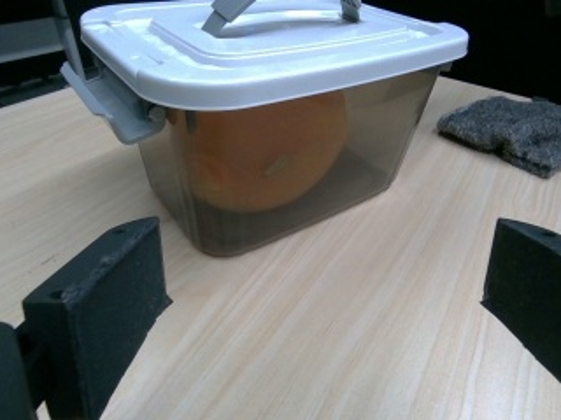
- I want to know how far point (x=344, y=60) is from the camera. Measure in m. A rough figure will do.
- Maybe 0.21 metres.
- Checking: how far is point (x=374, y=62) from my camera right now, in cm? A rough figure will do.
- The depth is 22 centimetres.
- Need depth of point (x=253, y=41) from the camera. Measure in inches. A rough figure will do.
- 9 inches, roughly.
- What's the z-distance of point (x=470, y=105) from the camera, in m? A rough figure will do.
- The camera is 0.46 metres from point (x=470, y=105).
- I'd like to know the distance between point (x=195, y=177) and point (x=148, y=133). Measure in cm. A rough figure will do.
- 4 centimetres
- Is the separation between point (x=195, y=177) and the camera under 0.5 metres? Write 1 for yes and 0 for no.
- 1
